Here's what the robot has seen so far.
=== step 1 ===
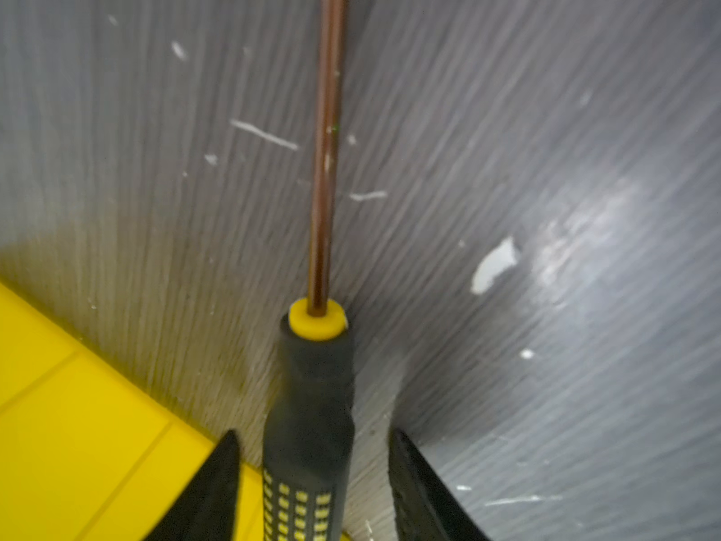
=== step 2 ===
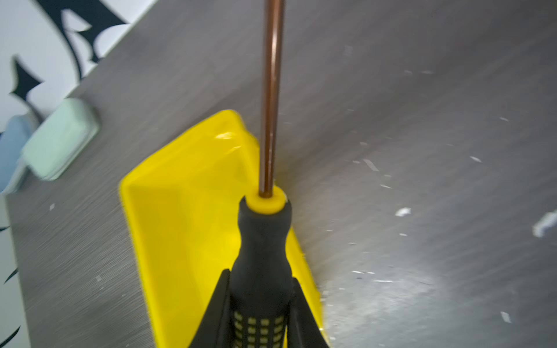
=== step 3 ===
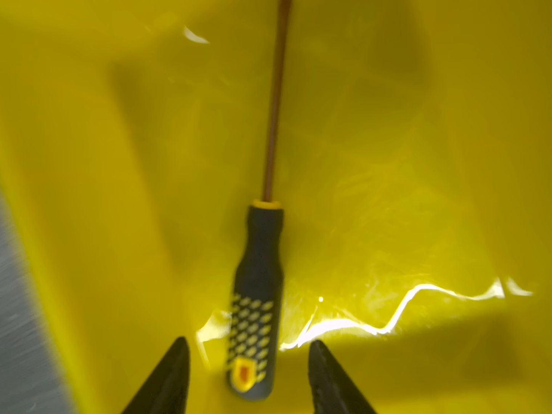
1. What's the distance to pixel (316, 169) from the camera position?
13.2 centimeters
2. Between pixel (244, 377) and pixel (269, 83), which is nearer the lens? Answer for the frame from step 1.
Pixel (269, 83)
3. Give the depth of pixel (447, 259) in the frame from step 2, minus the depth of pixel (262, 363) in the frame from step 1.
10.1 centimeters
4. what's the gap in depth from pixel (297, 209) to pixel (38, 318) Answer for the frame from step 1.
4.2 centimeters
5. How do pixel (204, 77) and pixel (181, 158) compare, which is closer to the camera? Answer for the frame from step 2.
Pixel (181, 158)
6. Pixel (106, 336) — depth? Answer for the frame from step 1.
10.8 centimeters
